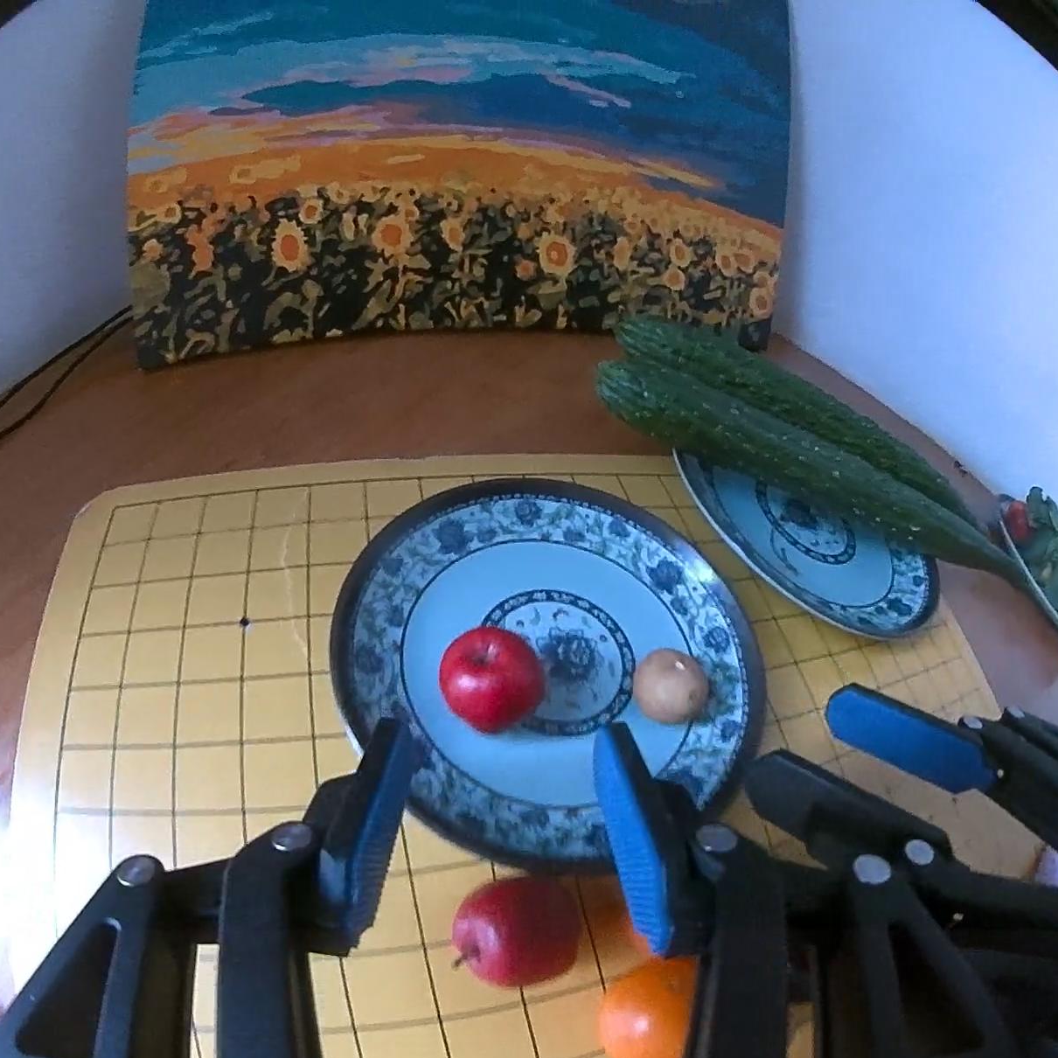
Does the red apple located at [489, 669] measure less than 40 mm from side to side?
yes

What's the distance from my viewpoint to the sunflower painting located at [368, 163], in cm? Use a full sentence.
The distance between the lens and the sunflower painting located at [368, 163] is 23.3 cm.

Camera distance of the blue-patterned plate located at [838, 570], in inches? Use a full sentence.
The blue-patterned plate located at [838, 570] has a depth from the camera of 9.1 in.

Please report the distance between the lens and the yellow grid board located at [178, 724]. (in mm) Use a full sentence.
Looking through the camera, the yellow grid board located at [178, 724] is about 147 mm away.

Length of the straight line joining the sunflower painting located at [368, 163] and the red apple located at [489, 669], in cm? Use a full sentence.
As the crow flies, the sunflower painting located at [368, 163] to the red apple located at [489, 669] is 29.9 cm.

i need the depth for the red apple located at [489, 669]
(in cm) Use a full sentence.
In this image, the depth of the red apple located at [489, 669] is roughly 14.2 cm.

